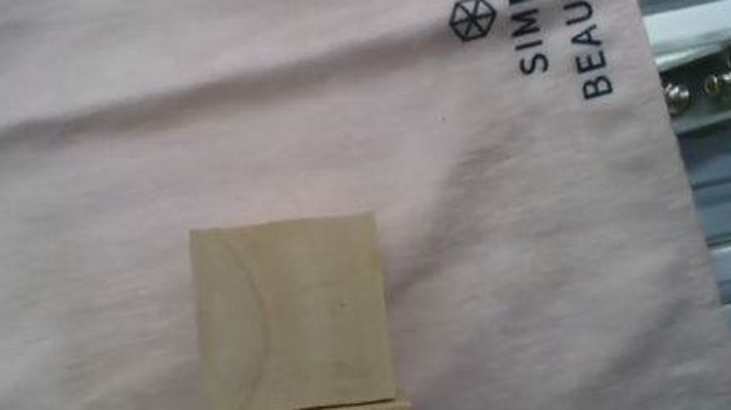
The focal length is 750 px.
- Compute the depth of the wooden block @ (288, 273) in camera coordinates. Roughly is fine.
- 23 centimeters or so.
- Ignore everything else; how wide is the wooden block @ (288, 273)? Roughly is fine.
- Around 6 centimeters across.
